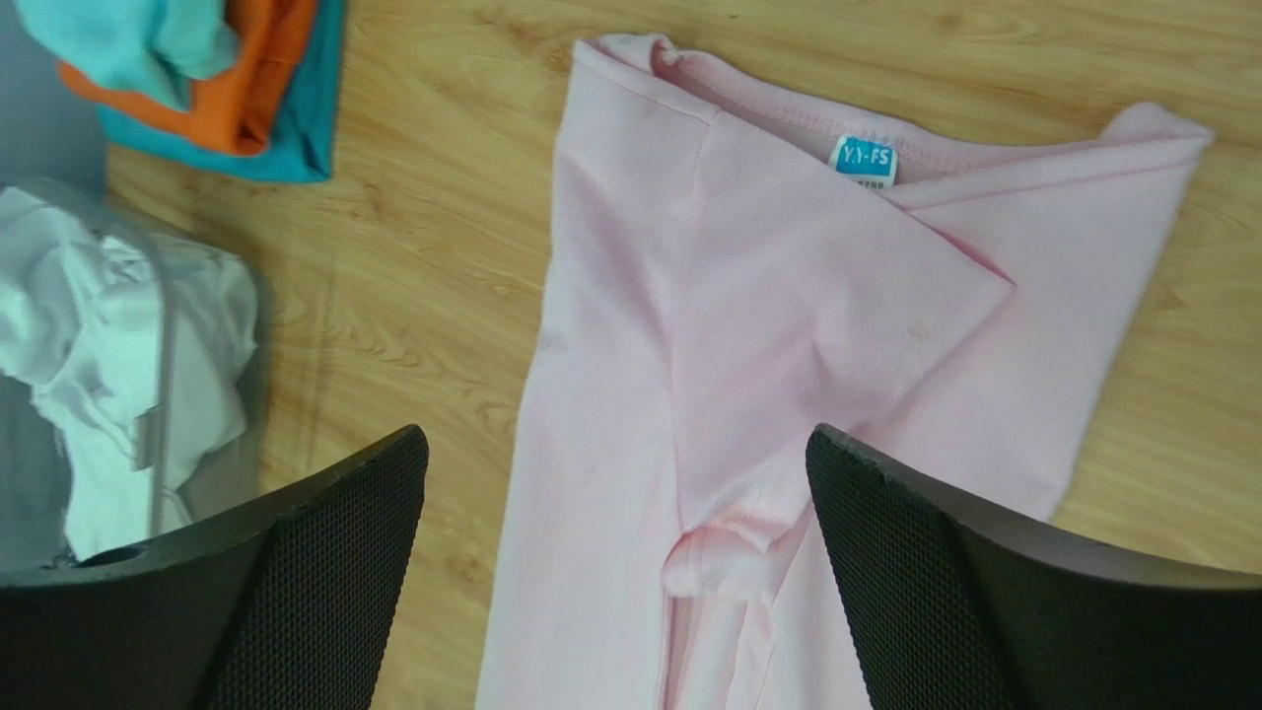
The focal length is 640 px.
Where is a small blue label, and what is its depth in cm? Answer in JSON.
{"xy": [861, 156], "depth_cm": 24.8}
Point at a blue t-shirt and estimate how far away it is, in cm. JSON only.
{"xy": [297, 141], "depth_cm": 37.5}
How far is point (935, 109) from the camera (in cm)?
23.7
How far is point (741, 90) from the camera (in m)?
0.265
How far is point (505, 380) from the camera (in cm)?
34.8
